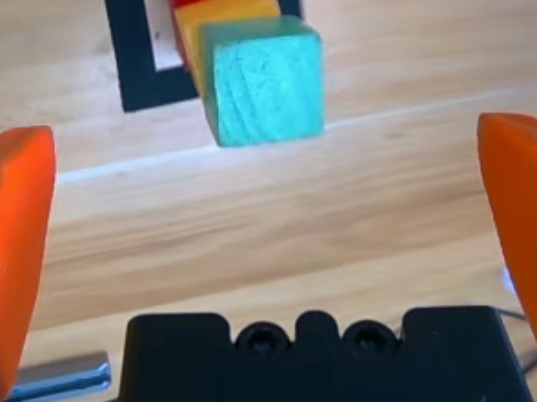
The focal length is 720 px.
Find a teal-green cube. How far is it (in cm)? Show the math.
Position in the image: (264, 60)
Opposite edges: (206, 83), (320, 79)
Apparent size = √((320 − 206)² + (83 − 79)²) = 114 px
Actual size ≈ 4.2 cm
Distance from the camera = focal length × actual size ÷ apparent size = 720 × 4.2 ÷ 114 = 26.5 cm
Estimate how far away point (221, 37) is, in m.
0.271
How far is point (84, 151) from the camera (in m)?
0.384
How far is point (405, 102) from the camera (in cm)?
40.6
